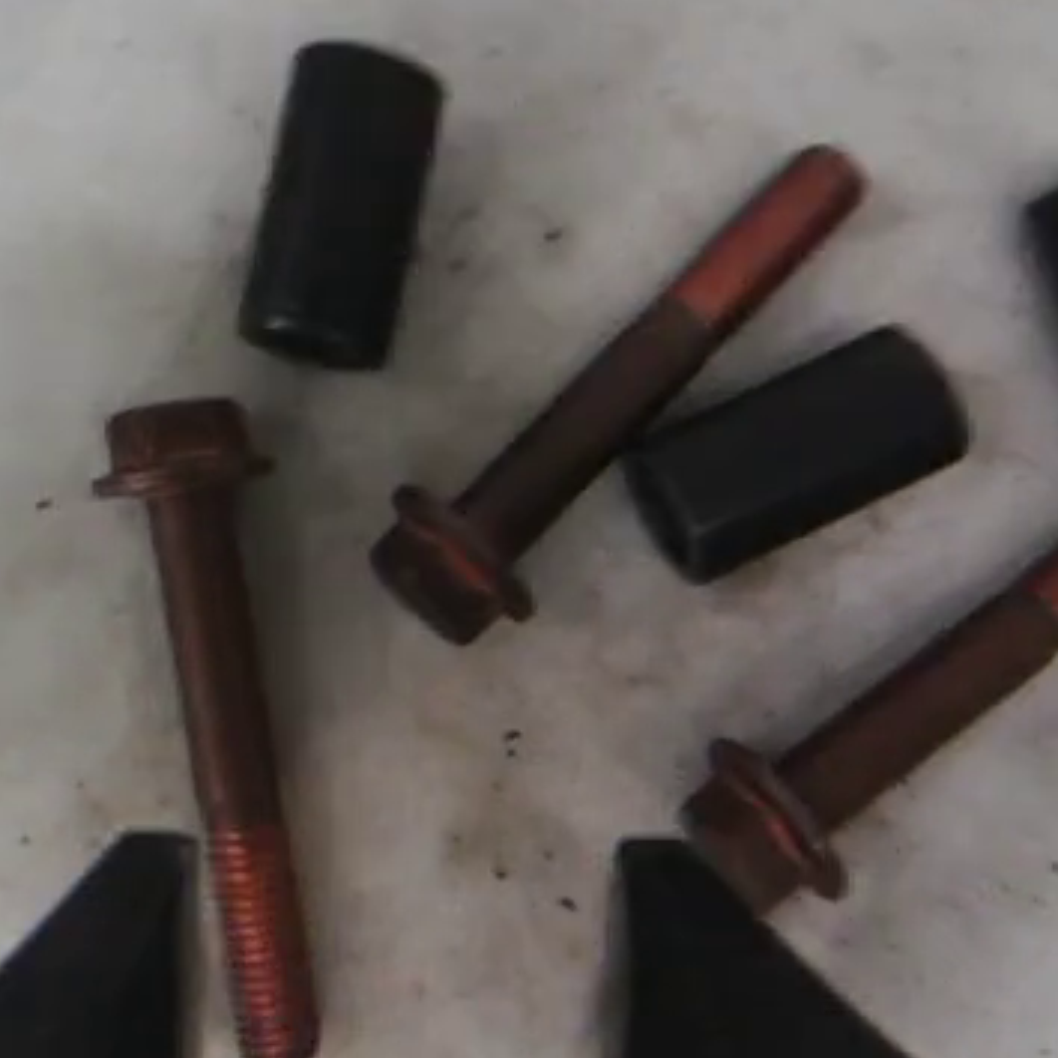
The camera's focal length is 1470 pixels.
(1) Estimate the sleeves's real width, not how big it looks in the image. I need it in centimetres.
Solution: 1.7 centimeters
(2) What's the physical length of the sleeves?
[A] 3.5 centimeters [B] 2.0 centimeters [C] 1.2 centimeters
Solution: [A] 3.5 centimeters
